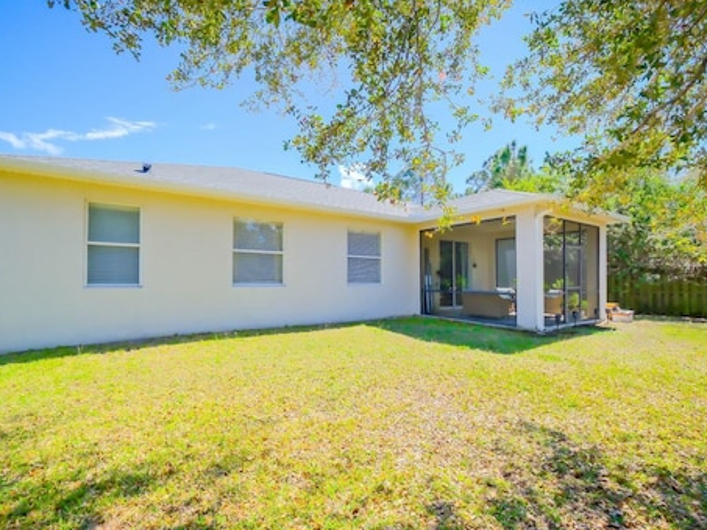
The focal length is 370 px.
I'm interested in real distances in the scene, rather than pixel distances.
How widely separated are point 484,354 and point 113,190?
708 cm

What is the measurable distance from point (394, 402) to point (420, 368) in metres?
1.41

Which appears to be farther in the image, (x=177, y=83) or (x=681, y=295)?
(x=681, y=295)

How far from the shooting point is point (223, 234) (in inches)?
307

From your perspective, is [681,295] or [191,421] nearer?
[191,421]

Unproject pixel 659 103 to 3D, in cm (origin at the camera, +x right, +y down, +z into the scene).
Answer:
(286, -152, 379)

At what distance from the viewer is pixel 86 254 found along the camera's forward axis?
625 cm

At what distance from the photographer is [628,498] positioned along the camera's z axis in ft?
7.97

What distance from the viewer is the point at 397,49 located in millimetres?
3910

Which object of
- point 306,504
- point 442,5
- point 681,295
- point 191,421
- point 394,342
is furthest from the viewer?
point 681,295

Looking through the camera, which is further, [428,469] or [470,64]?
[470,64]

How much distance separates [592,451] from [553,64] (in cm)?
403

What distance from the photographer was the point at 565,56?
14.4ft

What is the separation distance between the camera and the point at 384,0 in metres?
3.43

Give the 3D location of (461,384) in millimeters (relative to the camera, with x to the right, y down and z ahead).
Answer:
(1274, 1463, 4569)

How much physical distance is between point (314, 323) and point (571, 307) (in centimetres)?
681

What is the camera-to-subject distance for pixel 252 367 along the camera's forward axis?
5054 mm

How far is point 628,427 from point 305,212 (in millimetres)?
7191

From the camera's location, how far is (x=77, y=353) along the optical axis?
218 inches

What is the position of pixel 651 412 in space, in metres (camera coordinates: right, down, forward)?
(2.90, 1.46, 3.83)

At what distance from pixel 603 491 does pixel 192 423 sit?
10.4ft

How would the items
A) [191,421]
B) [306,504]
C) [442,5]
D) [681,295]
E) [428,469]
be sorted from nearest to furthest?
[306,504] → [428,469] → [191,421] → [442,5] → [681,295]

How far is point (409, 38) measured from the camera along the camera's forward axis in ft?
12.7
